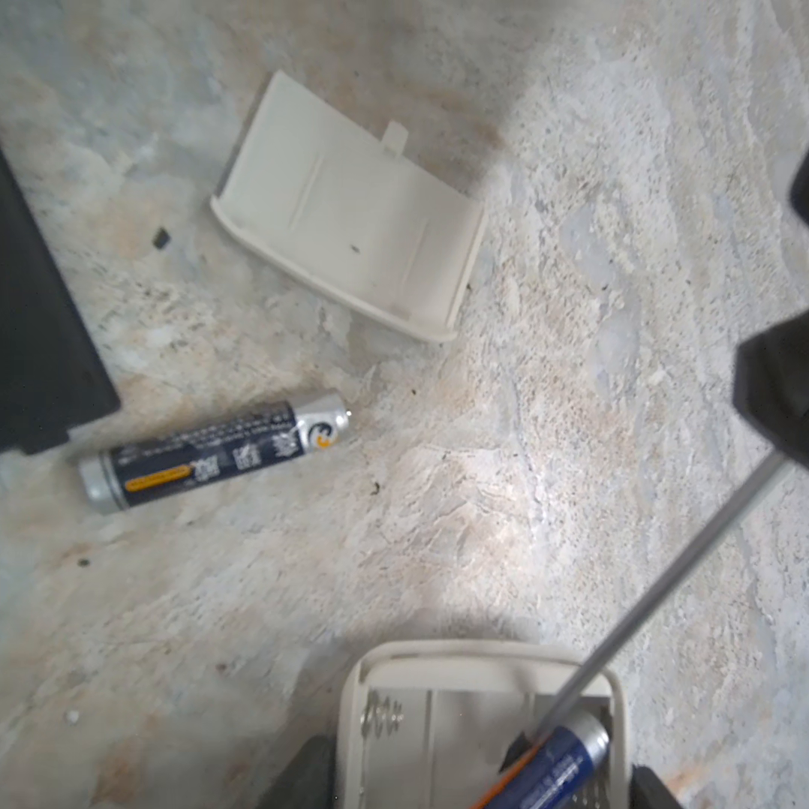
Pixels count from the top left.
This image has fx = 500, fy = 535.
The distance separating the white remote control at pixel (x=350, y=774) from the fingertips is 0.02 m.
